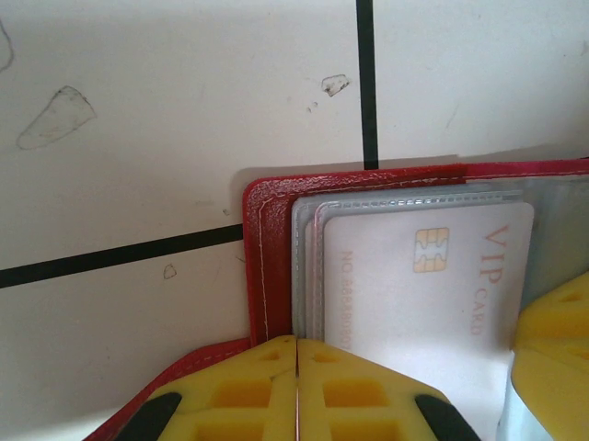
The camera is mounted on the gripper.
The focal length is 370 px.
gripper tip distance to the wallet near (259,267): 0.03 m.
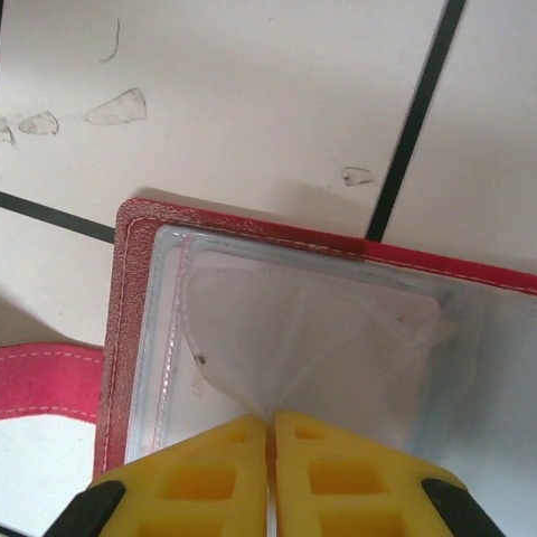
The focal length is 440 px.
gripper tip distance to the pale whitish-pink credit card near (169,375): 0.03 m.
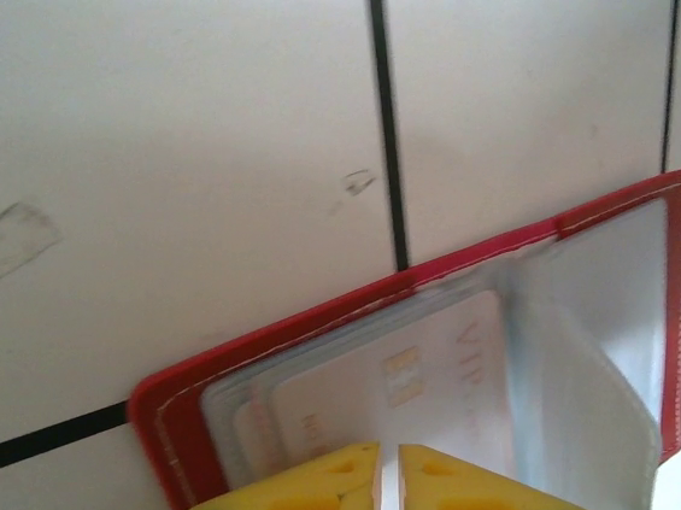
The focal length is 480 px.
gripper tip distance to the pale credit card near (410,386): 0.02 m.
